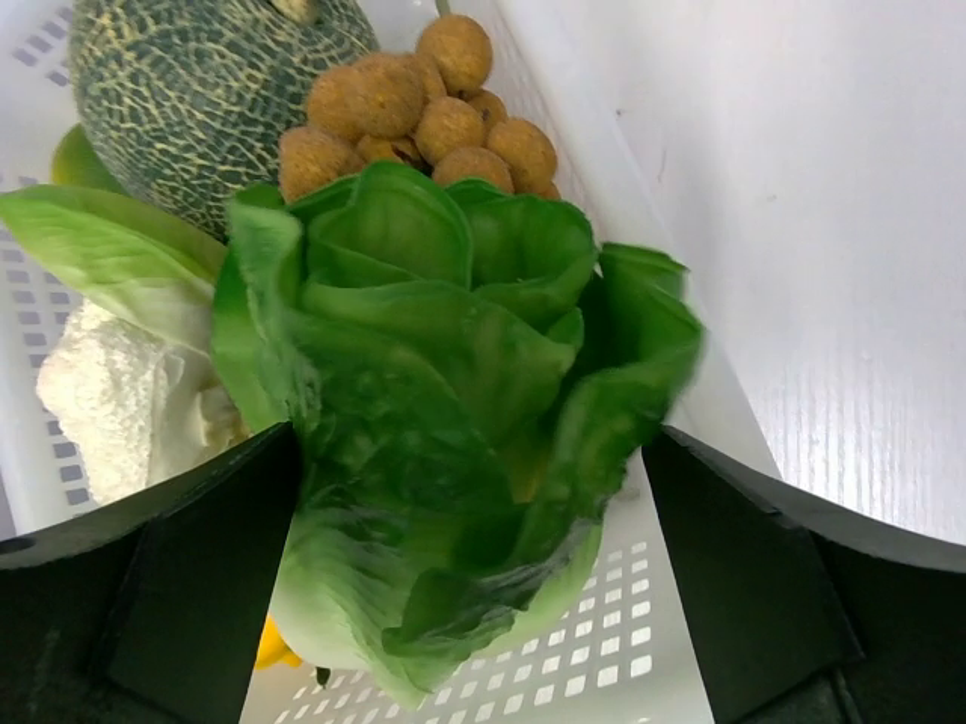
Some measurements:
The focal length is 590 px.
**Poking the bright green lettuce at <436, 379> so it drifts toward the netted green melon at <196, 76>: right or left side, as the camera sees it?**
Right

**In a depth visualization where nearer surfaces are drawn brighter, which would appear darker, the netted green melon at <196, 76> or the bright green lettuce at <436, 379>?**
The netted green melon

**If you push the white tray at <663, 634> toward the centre of the photo, on which side of it are you, right or left?**
Right

**Tap the pale white-green vegetable at <107, 379> on its right side, camera view. Does the pale white-green vegetable at <107, 379> end up farther or closer, relative to the bright green lettuce at <436, 379>?**
Farther

**If two balls were rolled at equal speed straight from the camera, one to the pale white-green vegetable at <107, 379> and one to the bright green lettuce at <436, 379>, which object would be hit first, the bright green lettuce at <436, 379> or the pale white-green vegetable at <107, 379>?**
The bright green lettuce

